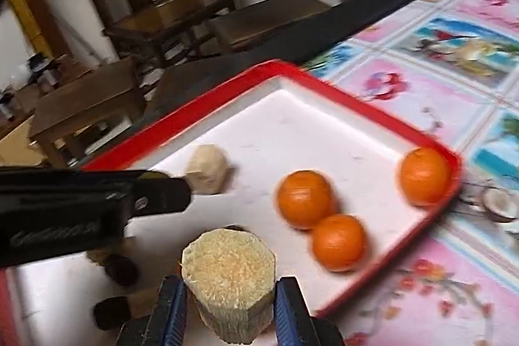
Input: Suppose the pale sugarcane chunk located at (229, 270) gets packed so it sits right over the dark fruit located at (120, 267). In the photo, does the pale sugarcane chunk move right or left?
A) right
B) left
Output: B
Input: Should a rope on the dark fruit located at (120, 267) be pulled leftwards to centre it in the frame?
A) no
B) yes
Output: A
